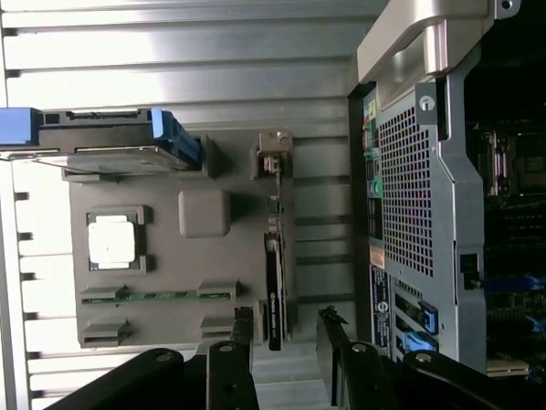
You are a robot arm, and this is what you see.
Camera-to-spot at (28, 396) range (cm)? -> 35.6 centimeters
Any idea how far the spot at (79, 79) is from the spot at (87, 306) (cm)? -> 22.0 centimeters
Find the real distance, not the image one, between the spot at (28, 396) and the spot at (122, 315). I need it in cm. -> 13.3 centimeters
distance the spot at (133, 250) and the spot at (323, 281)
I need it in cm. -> 18.7 centimeters
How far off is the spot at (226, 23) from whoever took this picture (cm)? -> 35.7 centimeters
